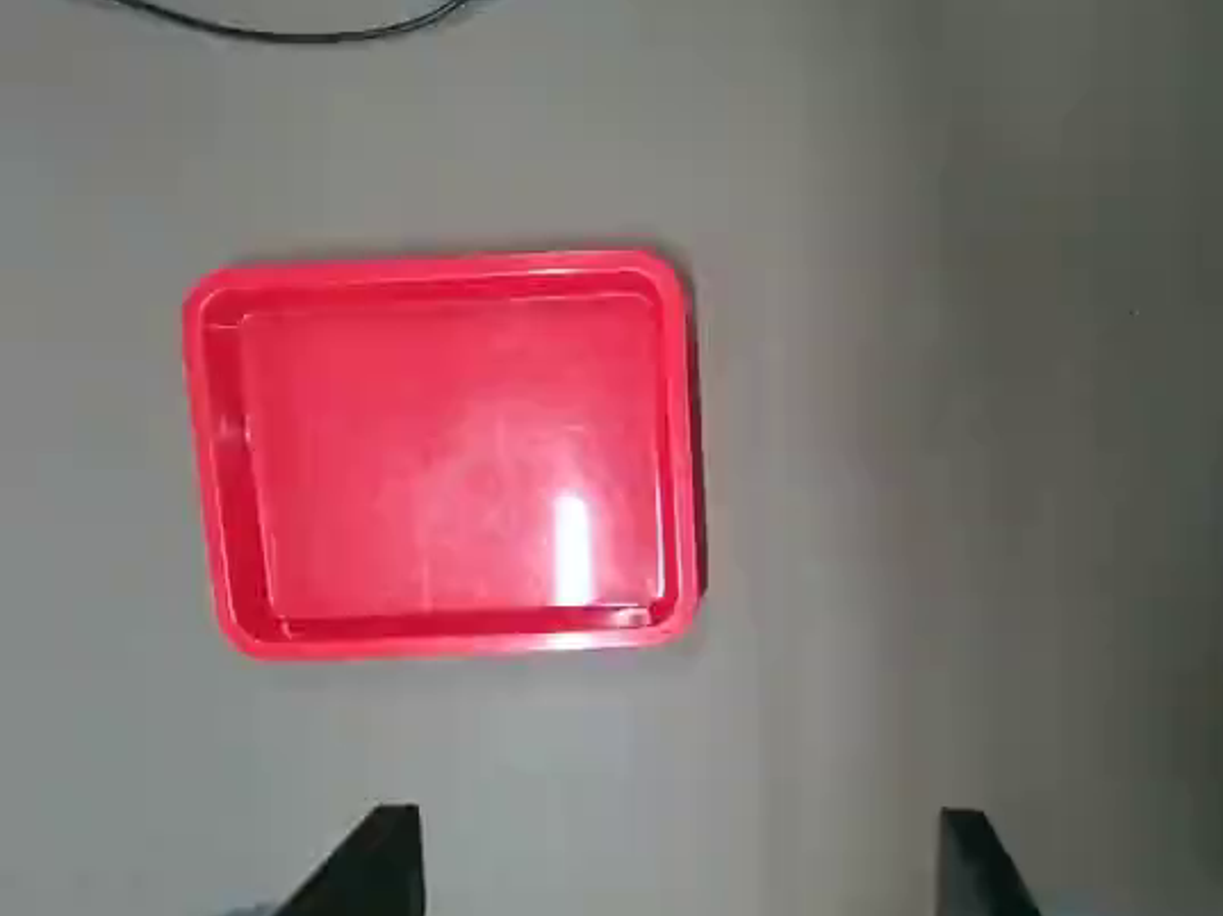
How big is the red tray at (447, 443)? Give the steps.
Actual size ≈ 32.7 cm
Opposite edges: (200, 467), (691, 444)
Size in pixels = √((691 - 200)² + (467 - 444)²) = 492 px
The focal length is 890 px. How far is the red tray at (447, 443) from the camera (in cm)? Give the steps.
Depth = focal length · actual size / size in pixels = 890 · 32.7 / 492 = 59.2 cm
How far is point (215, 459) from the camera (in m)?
0.58
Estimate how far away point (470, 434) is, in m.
0.61
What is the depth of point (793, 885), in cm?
65.4
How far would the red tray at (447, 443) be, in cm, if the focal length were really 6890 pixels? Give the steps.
Depth = focal length · actual size / size in pixels = 6890 · 32.7 / 492 = 457.9 cm
